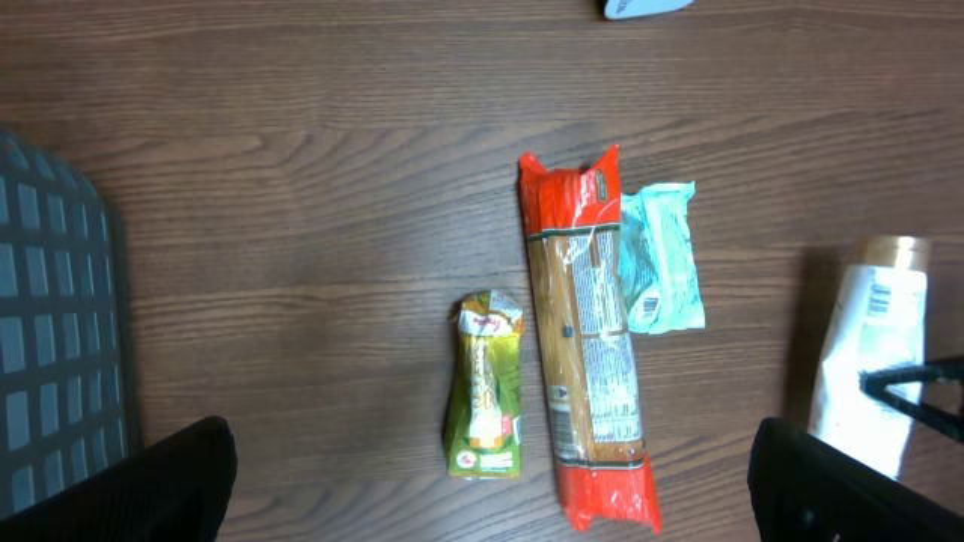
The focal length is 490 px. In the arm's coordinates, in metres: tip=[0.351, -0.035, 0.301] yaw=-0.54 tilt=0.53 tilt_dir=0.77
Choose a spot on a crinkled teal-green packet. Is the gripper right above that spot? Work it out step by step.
Crinkled teal-green packet: pixel (657, 265)
Where the gripper would land: (426, 334)
Gap right in the picture ≈ 0.183 m
Gap up in the picture ≈ 0.058 m
Picture right, in the arm's axes = (cos(yaw), sin(yaw)) = (cos(-0.54), sin(-0.54)) = (0.858, -0.514)
Picture up, in the arm's axes = (-sin(yaw), cos(yaw)) = (0.514, 0.858)
Move = gap right * picture right + gap up * picture up = 0.183 * (0.858, -0.514) + 0.058 * (0.514, 0.858) = (0.187, -0.044) m
Goal = tip + move = (0.351, -0.035) + (0.187, -0.044) = (0.538, -0.079) m
Distance to move = sqrt(0.187^2 + (-0.044)^2) = 0.192 m
Lined up (within 0.02 m)? 0.192 >= 0.02, so no
